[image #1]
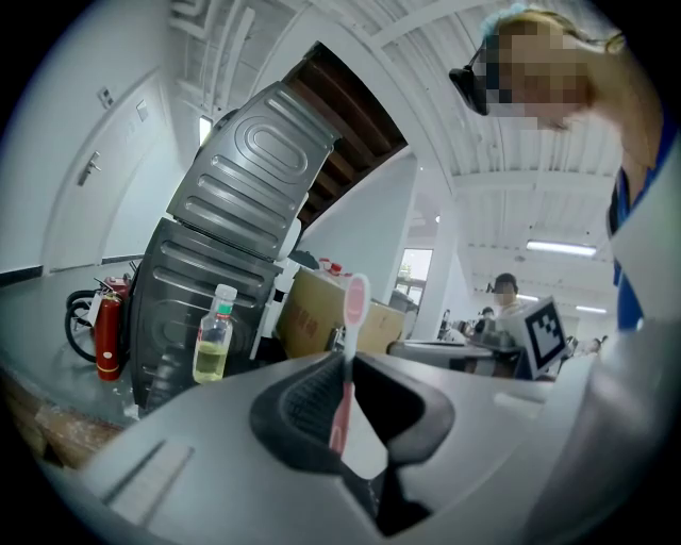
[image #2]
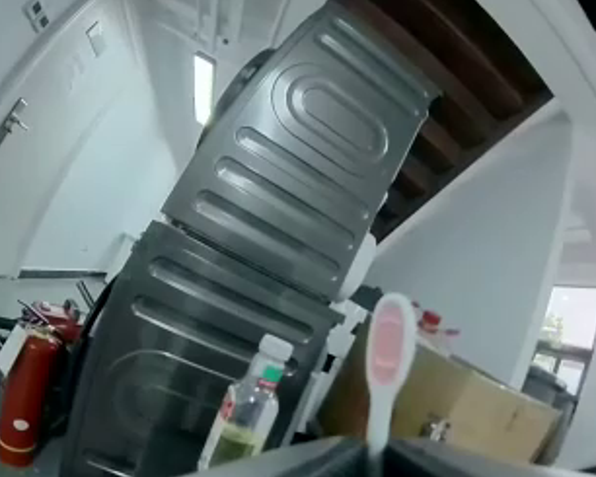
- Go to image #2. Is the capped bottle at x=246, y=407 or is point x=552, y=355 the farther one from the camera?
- Point x=552, y=355
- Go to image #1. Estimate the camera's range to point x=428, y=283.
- About 1.80m
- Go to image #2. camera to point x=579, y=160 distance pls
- About 1.17m
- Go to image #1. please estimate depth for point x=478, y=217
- About 2.07m
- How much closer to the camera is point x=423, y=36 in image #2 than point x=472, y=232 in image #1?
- 1.05m
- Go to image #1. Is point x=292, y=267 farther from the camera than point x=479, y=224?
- No
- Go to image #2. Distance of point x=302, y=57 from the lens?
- About 0.80m
